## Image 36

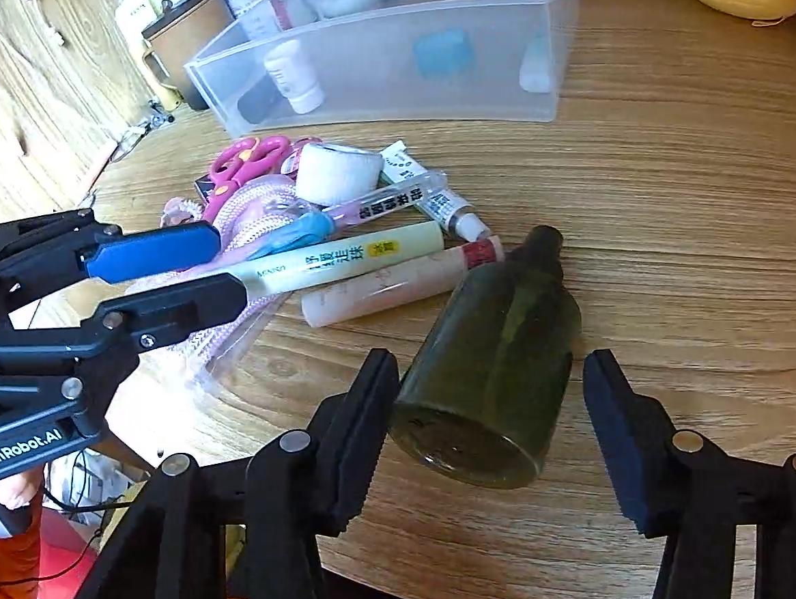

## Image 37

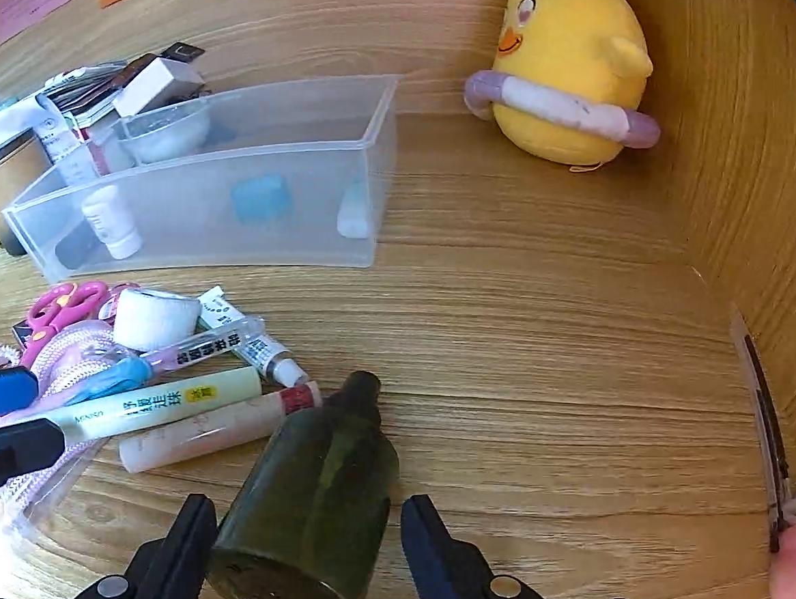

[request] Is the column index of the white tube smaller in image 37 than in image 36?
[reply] yes
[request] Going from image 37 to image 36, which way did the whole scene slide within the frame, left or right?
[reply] right
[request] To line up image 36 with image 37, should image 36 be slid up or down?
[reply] down
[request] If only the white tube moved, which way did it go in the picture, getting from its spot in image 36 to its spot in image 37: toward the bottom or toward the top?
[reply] toward the bottom
